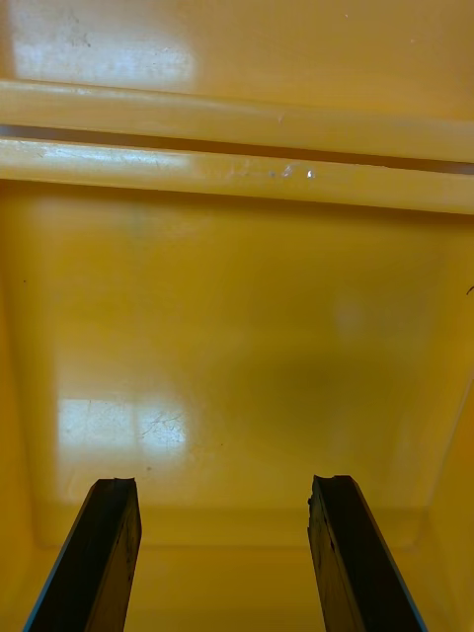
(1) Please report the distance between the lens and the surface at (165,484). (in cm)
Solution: Approximately 27.8 cm.
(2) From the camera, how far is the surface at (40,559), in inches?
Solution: Close to 11.5 in.
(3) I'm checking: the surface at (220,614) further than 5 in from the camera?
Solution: Yes.
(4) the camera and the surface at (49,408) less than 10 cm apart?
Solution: No.
